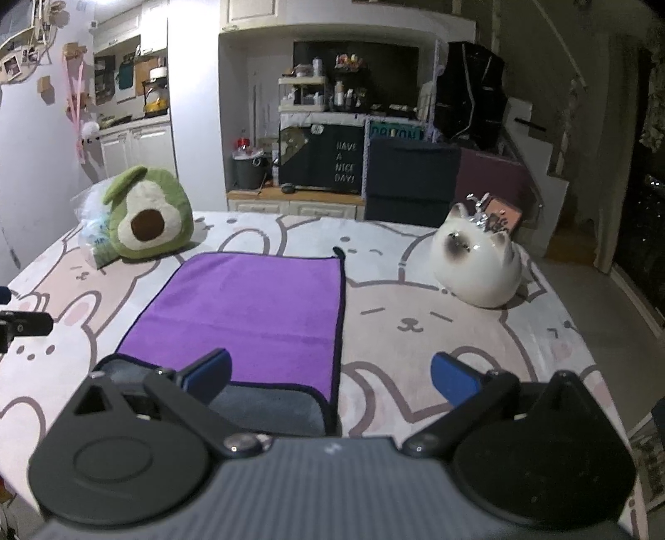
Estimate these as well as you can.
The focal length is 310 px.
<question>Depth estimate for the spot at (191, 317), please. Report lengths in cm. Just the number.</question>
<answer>40.1</answer>
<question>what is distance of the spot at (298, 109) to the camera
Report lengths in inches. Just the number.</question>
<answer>74.3</answer>
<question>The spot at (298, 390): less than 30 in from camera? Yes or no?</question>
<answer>yes</answer>
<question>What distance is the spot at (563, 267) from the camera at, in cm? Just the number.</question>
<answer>202.4</answer>
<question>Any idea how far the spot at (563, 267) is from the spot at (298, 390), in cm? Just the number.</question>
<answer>260.1</answer>
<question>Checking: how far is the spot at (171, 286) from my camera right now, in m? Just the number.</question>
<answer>0.454</answer>
